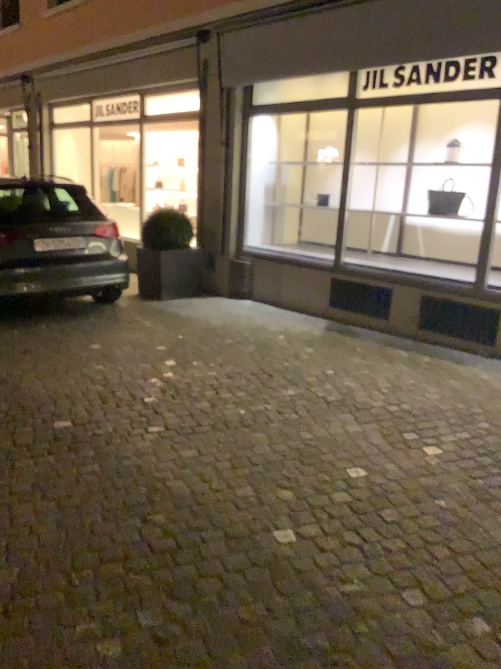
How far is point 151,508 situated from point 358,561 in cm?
92

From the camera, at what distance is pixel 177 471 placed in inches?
122

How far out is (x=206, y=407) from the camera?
3.95 metres

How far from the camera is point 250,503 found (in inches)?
110

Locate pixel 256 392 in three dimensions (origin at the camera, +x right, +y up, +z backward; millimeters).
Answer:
(39, -391, -4217)

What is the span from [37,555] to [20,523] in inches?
10.8

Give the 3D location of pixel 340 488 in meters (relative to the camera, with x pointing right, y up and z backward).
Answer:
(0.42, -0.72, -2.95)

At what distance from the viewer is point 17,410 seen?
151 inches

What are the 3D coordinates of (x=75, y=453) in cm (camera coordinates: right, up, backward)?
(-92, -62, -326)

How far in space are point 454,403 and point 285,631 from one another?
2.42 m

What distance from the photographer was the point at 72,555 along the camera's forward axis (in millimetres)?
2393

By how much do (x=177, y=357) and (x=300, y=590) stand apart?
294 centimetres

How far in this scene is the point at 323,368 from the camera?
4675 millimetres

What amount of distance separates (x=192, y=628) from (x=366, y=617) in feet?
1.91

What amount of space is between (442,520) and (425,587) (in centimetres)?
50

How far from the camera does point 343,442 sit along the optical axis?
3464mm

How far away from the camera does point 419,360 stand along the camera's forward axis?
16.2ft

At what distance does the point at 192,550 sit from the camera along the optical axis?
8.02 feet
